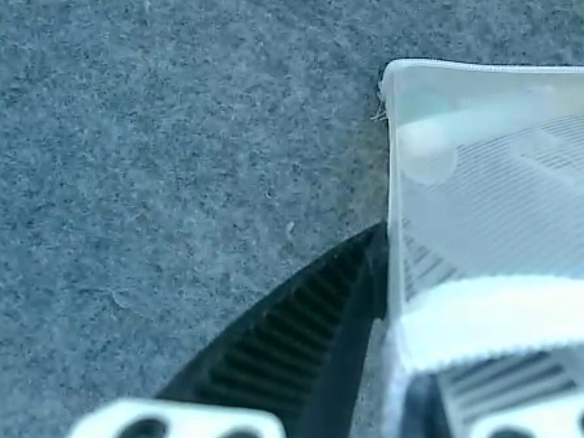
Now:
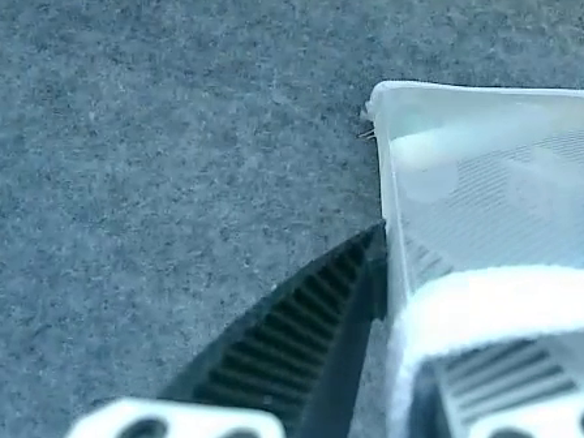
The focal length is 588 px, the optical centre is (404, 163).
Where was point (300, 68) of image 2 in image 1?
[370, 16]
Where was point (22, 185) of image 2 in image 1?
[58, 55]
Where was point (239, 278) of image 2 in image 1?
[257, 206]
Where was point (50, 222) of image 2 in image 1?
[78, 101]
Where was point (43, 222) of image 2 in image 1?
[71, 99]
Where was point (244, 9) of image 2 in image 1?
out of view
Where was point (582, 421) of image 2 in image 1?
on the gripper
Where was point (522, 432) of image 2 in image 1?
on the gripper
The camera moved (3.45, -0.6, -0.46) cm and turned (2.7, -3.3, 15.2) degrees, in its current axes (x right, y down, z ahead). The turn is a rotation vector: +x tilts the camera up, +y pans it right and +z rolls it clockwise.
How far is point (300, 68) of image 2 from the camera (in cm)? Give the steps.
Match in image 1: (370, 16)
Lens distortion: small
With the camera's turn undone = (370, 16) rotated by (-2.7, 3.3, -15.2) degrees = (370, 55)
Shift in x = 370 - 300 = 70 px
Pixels from centre = 370 - 404 = -34 px
Depth = (focal length * move right - pixels from centre * move ahead) / shift = (588 * 3.45 - (-34) * (-0.46)) / 70 = (2028.6 - 15.64) / 70 = 2012.96 / 70 = 28.8 cm
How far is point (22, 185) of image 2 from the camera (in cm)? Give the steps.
Match in image 1: (58, 55)
Lens distortion: small
With the camera's turn undone = (58, 55) rotated by (-2.7, 3.3, -15.2) degrees = (91, 173)
Shift in x = 91 - 22 = 69 px
Pixels from centre = 91 - 404 = -313 px
Depth = (focal length * move right - pixels from centre * move ahead) / shift = (588 * 3.45 - (-313) * (-0.46)) / 69 = (2028.6 - 143.98) / 69 = 1884.62 / 69 = 27.3 cm
